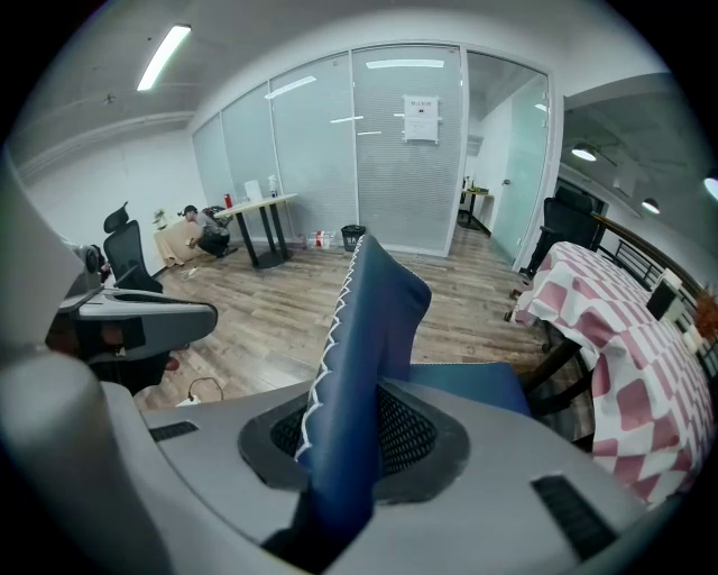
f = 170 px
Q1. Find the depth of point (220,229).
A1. Maybe 82.7 inches.

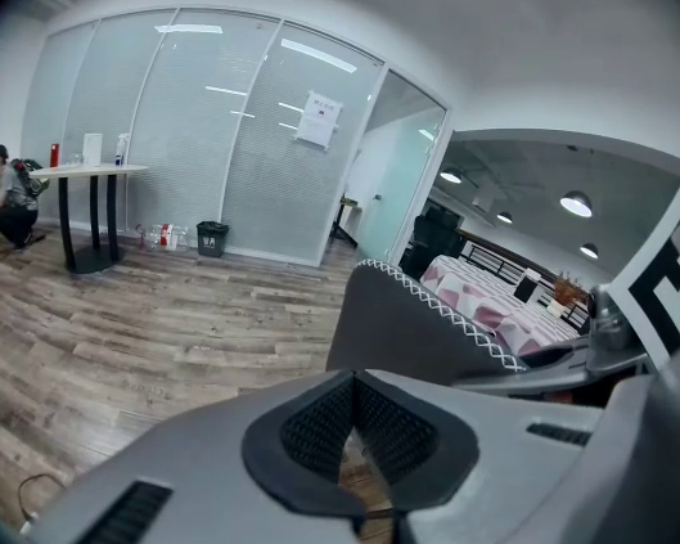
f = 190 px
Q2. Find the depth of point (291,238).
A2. Maybe 79.6 inches.

